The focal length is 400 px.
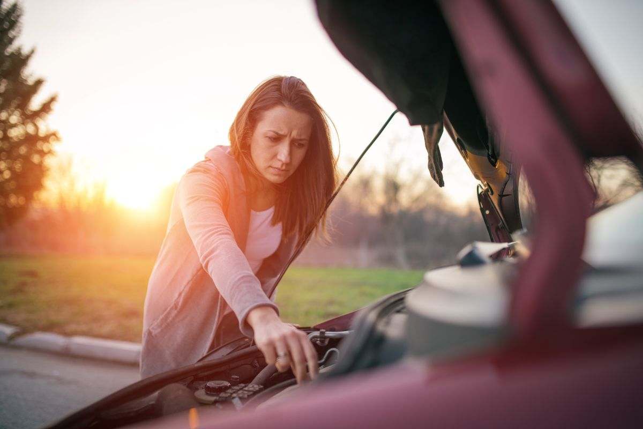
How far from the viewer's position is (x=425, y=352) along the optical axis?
75cm

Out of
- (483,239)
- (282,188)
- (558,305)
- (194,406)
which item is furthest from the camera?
(483,239)

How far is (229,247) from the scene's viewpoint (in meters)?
1.65

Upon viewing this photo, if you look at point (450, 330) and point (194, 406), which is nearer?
point (450, 330)

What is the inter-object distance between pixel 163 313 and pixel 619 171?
2.22m

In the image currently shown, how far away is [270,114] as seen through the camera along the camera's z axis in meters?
2.27

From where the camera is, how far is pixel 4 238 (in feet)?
93.0

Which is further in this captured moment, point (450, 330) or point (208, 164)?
point (208, 164)

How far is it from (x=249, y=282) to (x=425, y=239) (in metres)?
27.4

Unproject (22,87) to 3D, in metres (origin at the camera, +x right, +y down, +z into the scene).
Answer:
(-17.60, -7.47, 23.59)

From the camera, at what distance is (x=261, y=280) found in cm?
250

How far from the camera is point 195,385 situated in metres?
1.59

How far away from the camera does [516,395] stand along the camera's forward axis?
64cm

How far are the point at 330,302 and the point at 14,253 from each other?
2563 centimetres

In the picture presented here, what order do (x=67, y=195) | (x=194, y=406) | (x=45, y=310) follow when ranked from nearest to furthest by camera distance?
1. (x=194, y=406)
2. (x=45, y=310)
3. (x=67, y=195)

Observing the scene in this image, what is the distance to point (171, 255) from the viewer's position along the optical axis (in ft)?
7.55

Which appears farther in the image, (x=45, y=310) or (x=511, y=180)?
(x=45, y=310)

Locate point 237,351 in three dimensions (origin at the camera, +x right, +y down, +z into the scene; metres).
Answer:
(-0.37, 0.61, 1.78)

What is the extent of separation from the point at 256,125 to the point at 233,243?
910mm

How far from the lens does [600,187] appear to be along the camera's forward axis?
0.97 m

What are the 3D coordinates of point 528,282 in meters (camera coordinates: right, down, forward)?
(0.34, 0.11, 0.65)

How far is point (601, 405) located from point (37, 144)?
30264 millimetres

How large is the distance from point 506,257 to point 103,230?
129 feet
